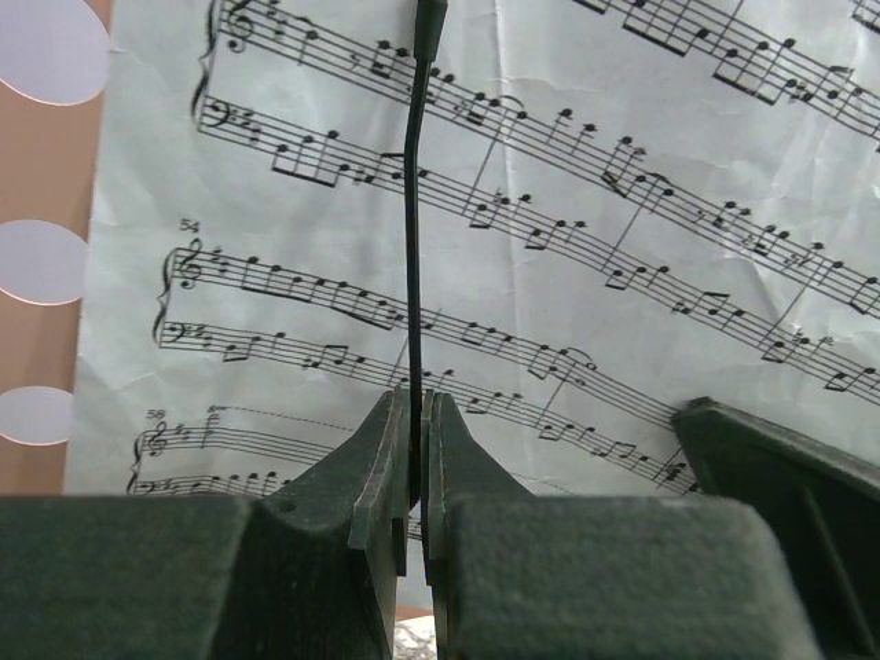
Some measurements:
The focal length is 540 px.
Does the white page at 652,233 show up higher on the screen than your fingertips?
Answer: Yes.
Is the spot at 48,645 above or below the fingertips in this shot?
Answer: Below.
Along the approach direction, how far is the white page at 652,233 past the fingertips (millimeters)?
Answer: 27 millimeters.
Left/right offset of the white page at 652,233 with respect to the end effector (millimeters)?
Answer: 60 millimeters to the right.
